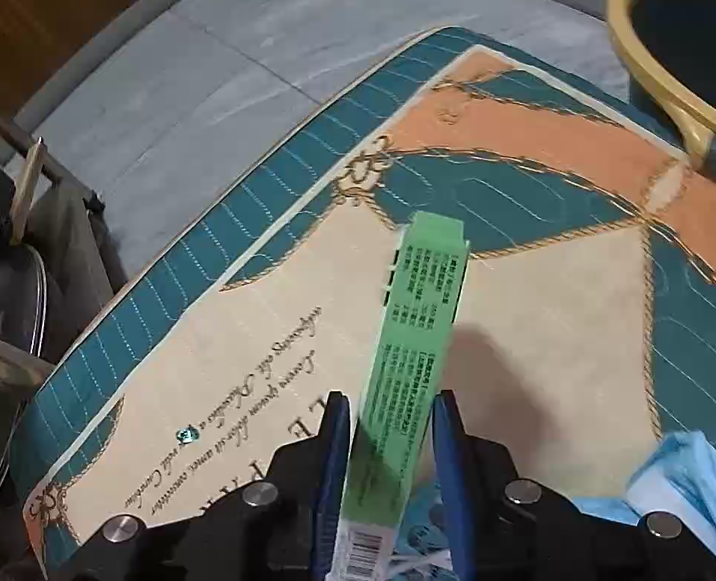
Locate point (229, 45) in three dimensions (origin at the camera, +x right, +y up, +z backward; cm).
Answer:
(-29.1, 53.9, -89.1)

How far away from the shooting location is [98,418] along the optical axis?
0.263 m

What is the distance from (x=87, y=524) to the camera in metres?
0.232

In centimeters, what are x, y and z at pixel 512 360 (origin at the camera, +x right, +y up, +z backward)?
(6.9, -3.1, -19.7)

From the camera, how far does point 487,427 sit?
7.41 inches

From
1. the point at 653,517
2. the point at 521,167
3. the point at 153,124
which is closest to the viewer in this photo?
the point at 653,517

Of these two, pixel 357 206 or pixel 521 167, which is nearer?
pixel 521 167

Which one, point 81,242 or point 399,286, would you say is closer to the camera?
point 399,286

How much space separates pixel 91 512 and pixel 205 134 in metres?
0.670

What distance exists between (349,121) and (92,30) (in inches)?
53.20

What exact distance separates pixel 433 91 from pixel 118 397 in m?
0.284

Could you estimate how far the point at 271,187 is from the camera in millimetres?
290

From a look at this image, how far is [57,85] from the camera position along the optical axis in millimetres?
1138

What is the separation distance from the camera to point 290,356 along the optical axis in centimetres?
23.7

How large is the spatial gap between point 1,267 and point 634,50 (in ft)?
2.092

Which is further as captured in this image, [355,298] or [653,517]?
[355,298]

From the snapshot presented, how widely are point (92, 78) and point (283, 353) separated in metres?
1.402

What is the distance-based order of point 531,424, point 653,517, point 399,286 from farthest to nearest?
1. point 531,424
2. point 399,286
3. point 653,517

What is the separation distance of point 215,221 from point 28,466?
0.236 m

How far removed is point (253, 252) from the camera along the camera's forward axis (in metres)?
0.274

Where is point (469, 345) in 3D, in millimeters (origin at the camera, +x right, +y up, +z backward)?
(51, -25, -207)

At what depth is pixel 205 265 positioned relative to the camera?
0.282 metres

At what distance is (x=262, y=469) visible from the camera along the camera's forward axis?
0.215 metres
